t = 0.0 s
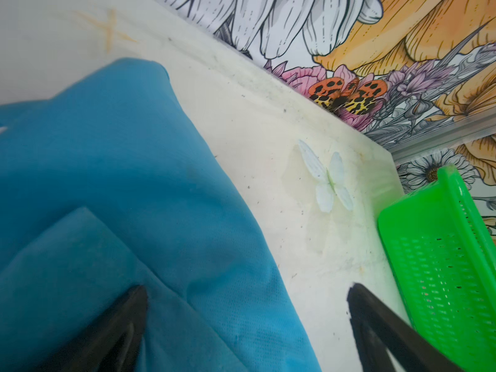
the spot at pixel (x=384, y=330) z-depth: 73 millimetres
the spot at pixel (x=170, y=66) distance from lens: 156 millimetres
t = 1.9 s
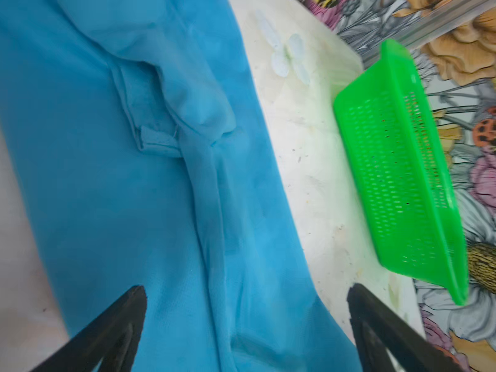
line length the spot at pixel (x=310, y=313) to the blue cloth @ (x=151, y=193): 186 millimetres
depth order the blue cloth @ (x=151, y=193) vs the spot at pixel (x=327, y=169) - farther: the spot at pixel (x=327, y=169)
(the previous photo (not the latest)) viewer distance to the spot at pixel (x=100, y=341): 69 millimetres
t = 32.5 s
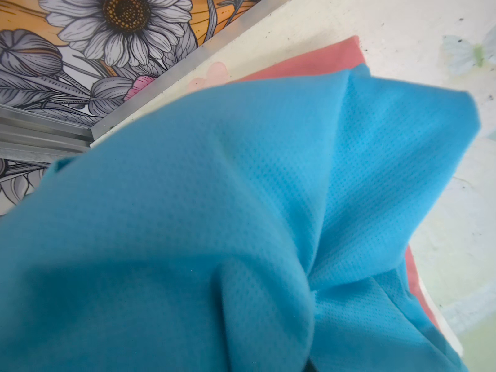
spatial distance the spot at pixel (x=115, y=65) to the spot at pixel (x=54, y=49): 52 millimetres
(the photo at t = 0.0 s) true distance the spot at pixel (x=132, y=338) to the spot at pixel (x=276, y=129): 193 millimetres
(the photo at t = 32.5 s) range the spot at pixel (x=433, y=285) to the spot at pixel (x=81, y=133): 444 millimetres
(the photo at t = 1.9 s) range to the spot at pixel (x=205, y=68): 168 millimetres
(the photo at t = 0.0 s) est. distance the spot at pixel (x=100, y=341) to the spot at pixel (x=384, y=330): 94 millimetres
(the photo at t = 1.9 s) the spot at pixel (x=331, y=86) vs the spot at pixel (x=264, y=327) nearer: the spot at pixel (x=264, y=327)
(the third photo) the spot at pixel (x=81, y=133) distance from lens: 309 millimetres
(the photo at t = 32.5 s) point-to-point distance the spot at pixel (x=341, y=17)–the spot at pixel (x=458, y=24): 89 millimetres
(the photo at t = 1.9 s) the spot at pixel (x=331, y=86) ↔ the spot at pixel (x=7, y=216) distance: 412 millimetres
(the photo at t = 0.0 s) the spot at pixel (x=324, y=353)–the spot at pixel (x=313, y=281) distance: 50 millimetres
